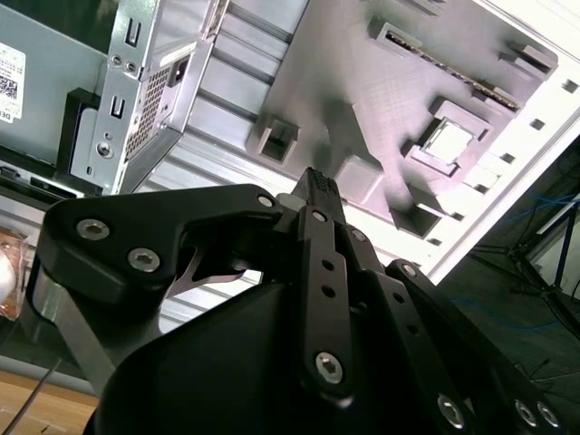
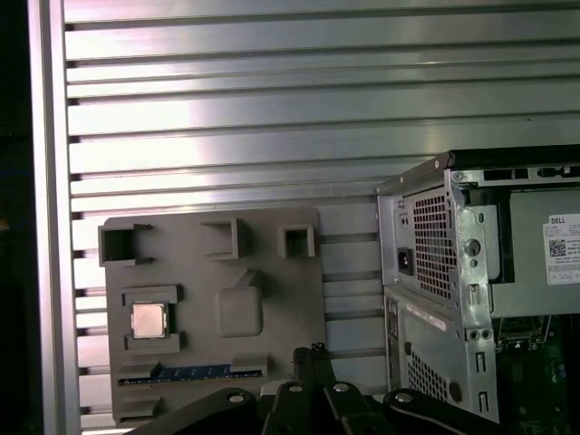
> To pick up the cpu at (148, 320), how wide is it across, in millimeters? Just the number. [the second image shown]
34
